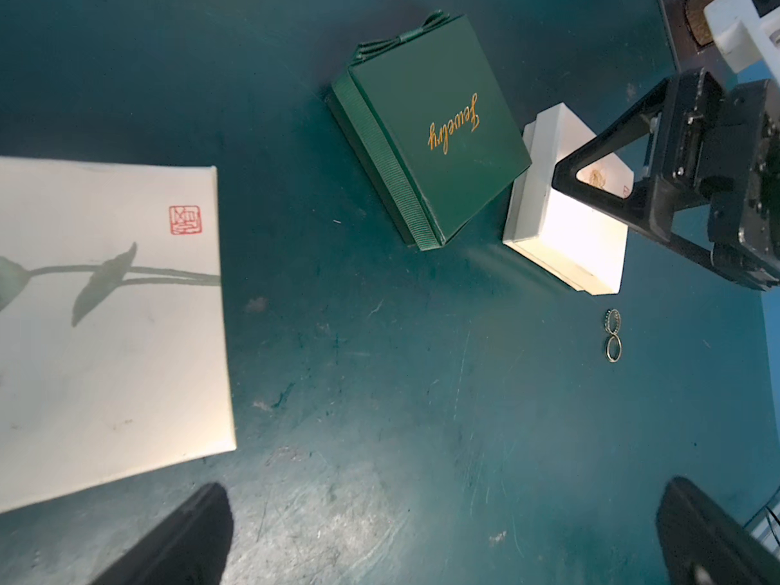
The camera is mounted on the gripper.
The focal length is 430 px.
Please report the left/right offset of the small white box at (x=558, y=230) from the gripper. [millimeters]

65 millimeters to the right

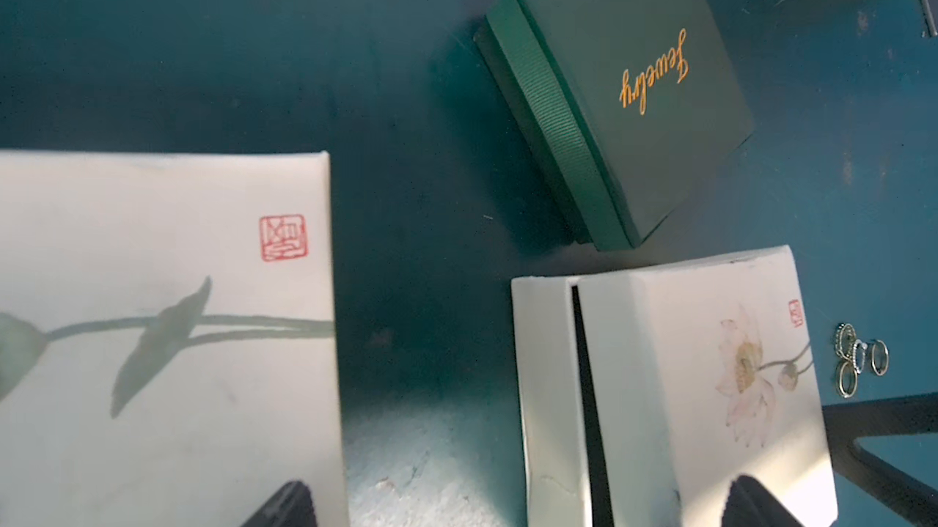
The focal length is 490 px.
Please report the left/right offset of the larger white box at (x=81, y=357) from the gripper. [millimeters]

74 millimeters to the left

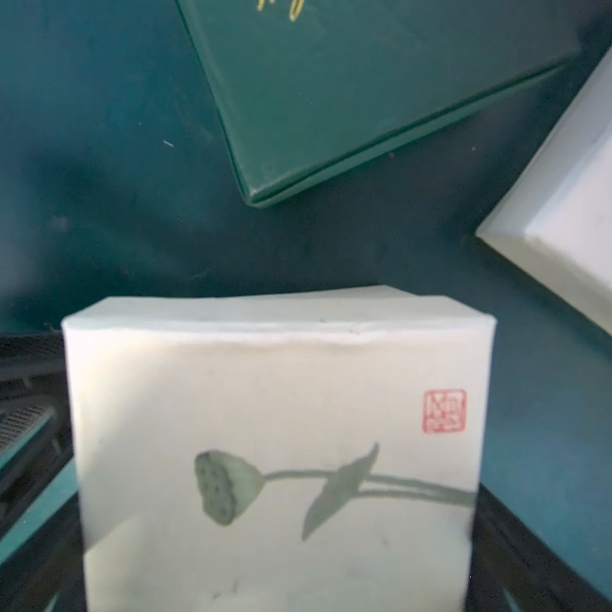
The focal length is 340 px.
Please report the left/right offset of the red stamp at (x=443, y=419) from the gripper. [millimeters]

36 millimeters to the right

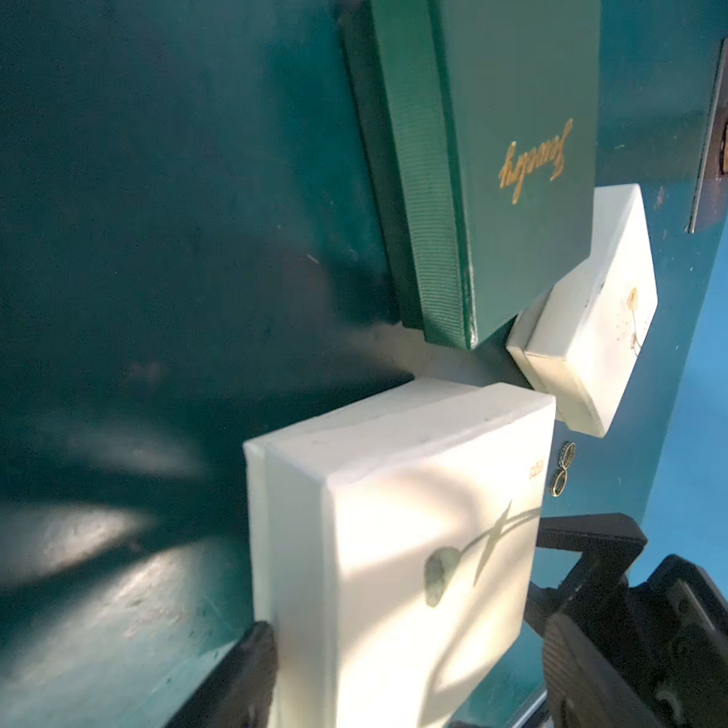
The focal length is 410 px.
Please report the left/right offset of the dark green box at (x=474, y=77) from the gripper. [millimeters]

14 millimeters to the right

